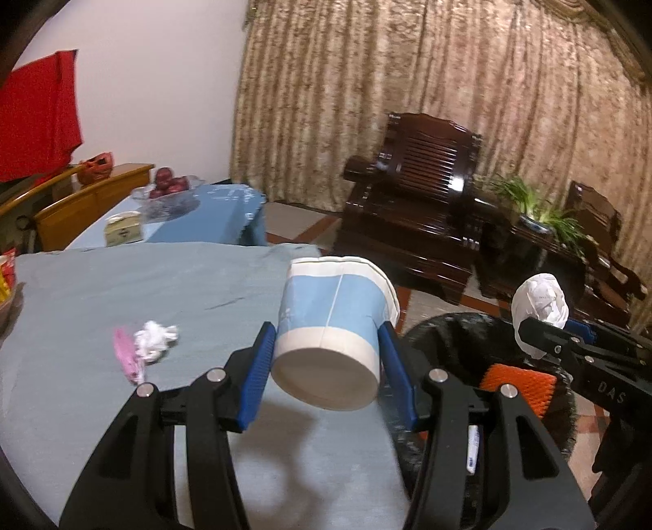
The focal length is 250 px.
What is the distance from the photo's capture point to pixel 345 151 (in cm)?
197.9

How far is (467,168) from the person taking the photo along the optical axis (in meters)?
1.46

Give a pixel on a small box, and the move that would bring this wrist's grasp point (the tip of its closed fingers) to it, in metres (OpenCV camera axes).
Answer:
(122,228), offset (-0.533, -0.138, 0.354)

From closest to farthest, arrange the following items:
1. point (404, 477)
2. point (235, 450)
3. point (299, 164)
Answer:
1. point (404, 477)
2. point (235, 450)
3. point (299, 164)

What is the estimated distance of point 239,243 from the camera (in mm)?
882

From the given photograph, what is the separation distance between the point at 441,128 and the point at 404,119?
0.28m

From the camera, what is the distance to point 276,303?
40.5 centimetres

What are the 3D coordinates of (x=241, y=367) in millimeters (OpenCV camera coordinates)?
(-30, 34, 78)

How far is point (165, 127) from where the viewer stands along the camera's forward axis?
4.697ft

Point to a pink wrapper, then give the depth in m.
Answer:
(128, 355), 0.230 m

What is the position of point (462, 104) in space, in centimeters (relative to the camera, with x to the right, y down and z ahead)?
(101.3, -123.2, 139.9)

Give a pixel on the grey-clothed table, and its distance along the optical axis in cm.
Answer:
(122, 293), 36.2 cm

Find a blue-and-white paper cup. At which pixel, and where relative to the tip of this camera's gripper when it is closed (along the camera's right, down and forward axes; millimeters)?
(332, 330), offset (2, -10, -33)

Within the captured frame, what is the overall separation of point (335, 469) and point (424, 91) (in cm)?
209.5

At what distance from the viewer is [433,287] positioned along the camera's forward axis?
4.584 feet

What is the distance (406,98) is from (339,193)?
1033 mm

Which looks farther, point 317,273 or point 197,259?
point 197,259

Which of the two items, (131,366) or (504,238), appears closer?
(131,366)

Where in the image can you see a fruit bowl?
(167, 193)

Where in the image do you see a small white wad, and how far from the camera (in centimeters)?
(155,338), 26.3 centimeters

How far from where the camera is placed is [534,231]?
3.669ft

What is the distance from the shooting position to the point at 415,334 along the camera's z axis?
0.35 m

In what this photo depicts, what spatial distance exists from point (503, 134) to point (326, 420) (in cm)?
206.0
